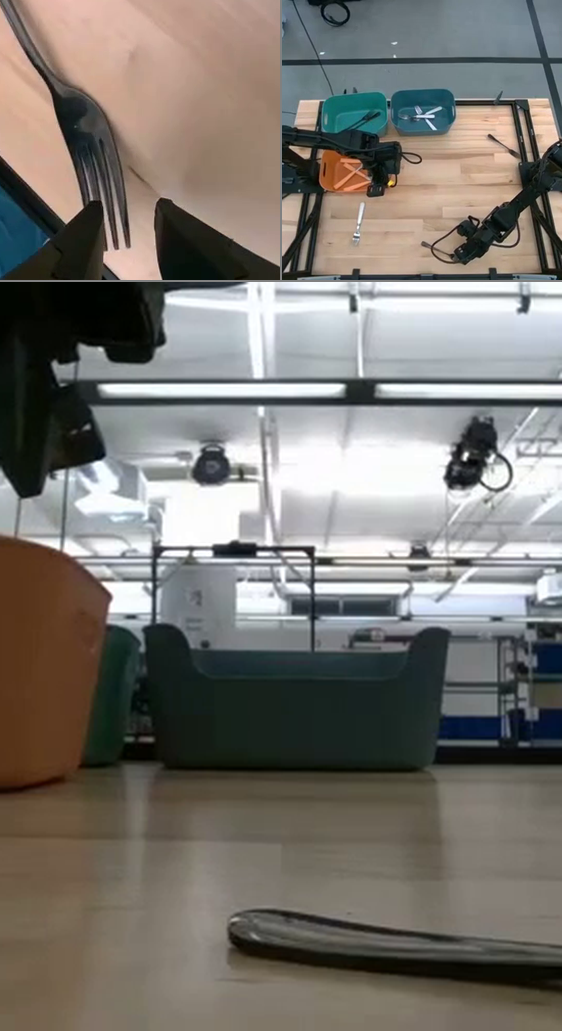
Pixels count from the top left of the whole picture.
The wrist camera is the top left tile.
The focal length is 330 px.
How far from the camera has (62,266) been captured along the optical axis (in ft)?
0.198

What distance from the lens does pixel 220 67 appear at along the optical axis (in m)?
0.090

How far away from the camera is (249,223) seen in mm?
104

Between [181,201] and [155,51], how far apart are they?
5.0 centimetres

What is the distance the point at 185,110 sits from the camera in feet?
0.327

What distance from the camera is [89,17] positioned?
103 millimetres

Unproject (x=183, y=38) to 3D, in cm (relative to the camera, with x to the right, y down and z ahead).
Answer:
(1.1, -2.7, 9.1)

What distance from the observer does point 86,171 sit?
0.128 m

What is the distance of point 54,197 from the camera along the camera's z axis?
14.9cm

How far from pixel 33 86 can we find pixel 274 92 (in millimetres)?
86

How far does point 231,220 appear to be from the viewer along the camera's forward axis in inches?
4.21

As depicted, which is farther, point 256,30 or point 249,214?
point 249,214

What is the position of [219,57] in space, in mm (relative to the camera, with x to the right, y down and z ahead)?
(20, -21, 89)

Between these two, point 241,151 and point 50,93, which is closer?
point 241,151

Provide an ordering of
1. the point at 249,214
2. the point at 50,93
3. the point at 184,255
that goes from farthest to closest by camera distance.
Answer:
the point at 50,93 > the point at 249,214 > the point at 184,255

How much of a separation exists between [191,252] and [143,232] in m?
0.056

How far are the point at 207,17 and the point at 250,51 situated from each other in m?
0.014
